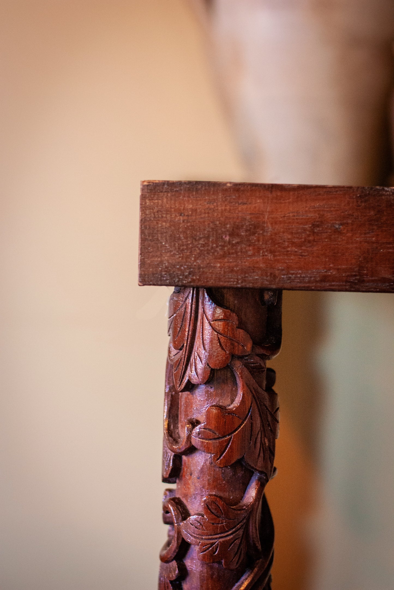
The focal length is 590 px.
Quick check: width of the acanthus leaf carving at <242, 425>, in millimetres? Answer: 37 millimetres
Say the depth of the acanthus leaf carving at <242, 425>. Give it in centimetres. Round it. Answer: 30 centimetres
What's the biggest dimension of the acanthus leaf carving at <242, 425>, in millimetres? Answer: 55 millimetres
